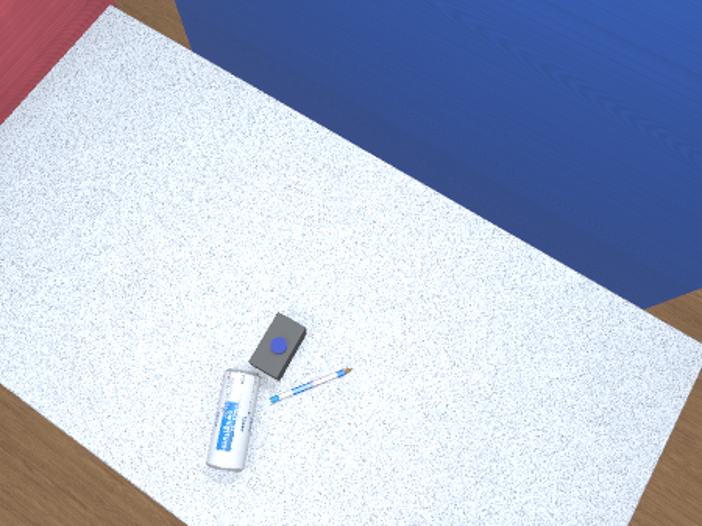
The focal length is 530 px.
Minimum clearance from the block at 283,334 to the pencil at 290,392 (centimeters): 1.7
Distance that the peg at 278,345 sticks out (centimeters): 0.8
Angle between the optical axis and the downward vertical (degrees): 18
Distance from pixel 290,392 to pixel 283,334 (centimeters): 8.9
